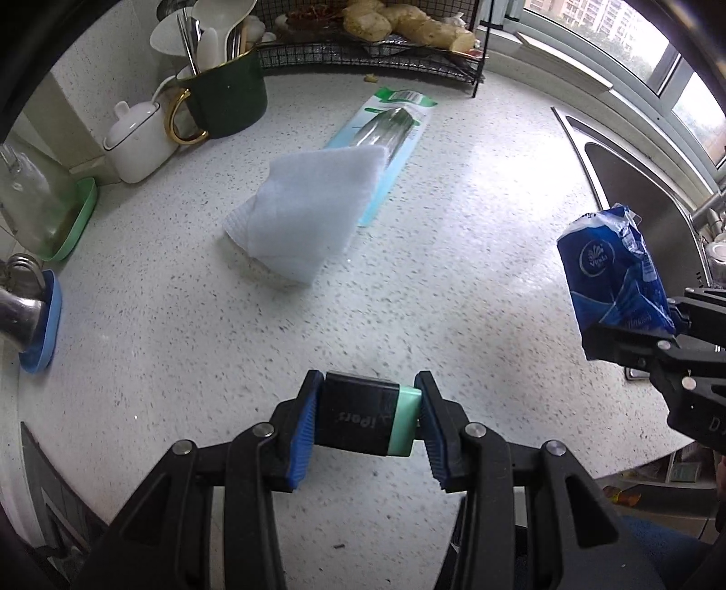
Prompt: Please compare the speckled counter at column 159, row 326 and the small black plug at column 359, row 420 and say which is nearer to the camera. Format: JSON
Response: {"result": "small black plug"}

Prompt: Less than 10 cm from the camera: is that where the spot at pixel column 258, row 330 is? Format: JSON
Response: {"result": false}

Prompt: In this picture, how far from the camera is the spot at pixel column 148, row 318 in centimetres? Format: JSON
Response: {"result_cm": 16.3}

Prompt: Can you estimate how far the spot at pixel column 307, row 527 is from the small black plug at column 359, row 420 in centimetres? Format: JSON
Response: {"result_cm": 10.1}

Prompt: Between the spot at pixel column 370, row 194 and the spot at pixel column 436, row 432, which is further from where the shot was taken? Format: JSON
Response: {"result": "spot at pixel column 370, row 194"}

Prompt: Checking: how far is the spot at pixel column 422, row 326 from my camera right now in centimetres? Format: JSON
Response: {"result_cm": 16.9}

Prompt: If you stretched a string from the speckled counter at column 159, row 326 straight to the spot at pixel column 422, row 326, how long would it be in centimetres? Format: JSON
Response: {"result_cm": 18.8}

